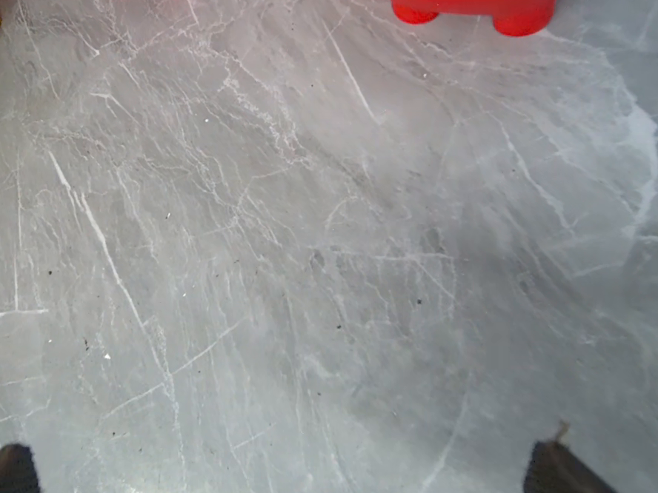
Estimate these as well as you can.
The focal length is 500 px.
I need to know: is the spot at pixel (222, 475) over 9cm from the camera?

Yes

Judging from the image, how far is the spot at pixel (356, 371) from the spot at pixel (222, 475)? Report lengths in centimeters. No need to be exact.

7cm

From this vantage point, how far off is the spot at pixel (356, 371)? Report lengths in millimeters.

213mm

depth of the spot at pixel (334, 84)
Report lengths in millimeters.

250mm

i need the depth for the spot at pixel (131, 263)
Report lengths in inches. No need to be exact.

10in

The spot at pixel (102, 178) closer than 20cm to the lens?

No

